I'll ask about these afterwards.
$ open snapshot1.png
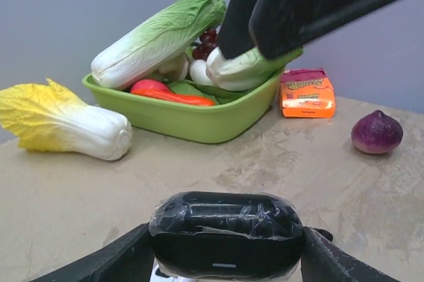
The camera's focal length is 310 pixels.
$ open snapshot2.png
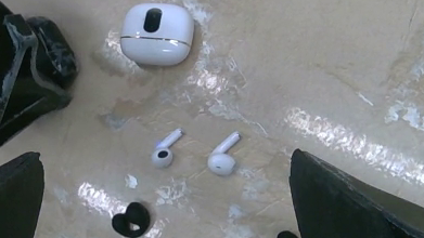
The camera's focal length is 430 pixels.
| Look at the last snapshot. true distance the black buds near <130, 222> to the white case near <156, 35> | 134 mm |
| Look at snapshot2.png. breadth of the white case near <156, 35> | 53 mm |
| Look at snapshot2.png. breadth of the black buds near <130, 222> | 27 mm |
